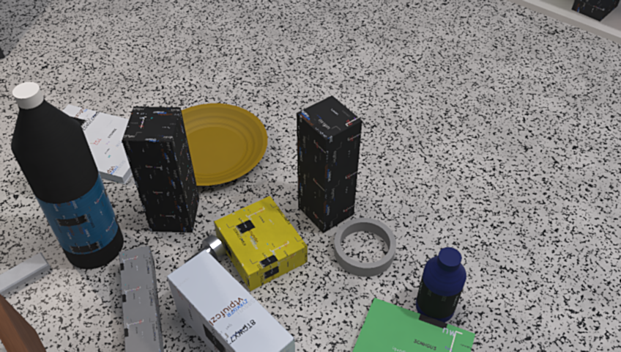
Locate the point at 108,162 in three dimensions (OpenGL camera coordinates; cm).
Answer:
(-34.5, 2.3, -103.4)

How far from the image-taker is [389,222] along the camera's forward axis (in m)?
0.972

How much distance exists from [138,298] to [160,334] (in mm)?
59

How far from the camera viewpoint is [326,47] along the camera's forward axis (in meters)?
1.287

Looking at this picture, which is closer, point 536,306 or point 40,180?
point 40,180

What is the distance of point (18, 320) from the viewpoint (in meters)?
0.715

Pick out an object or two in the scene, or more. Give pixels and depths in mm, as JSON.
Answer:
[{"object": "bottle", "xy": [441, 285], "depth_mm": 787}]

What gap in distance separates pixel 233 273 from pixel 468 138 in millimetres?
497

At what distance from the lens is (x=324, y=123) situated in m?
0.823

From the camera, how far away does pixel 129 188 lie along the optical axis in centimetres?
101.9

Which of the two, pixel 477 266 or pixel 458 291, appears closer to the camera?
pixel 458 291

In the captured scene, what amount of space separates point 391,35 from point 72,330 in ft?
2.846

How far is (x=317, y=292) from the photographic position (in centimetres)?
88.5

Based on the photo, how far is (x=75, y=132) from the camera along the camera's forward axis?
76.0 centimetres

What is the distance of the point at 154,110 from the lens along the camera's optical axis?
84.8cm

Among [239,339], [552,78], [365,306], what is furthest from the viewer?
[552,78]

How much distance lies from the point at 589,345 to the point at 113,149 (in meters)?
0.809

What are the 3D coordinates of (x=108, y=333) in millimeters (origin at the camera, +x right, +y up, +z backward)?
(-280, -218, -841)
